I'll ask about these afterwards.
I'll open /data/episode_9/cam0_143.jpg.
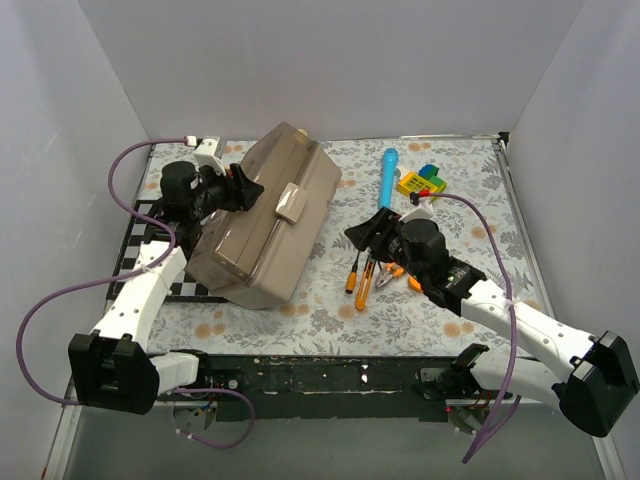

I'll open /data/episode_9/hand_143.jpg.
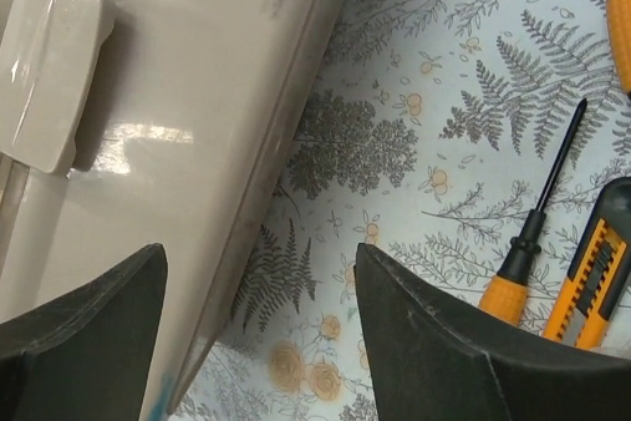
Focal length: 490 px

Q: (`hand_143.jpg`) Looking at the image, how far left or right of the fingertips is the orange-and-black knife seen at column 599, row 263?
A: right: 167mm
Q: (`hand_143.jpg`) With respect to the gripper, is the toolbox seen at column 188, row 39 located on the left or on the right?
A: left
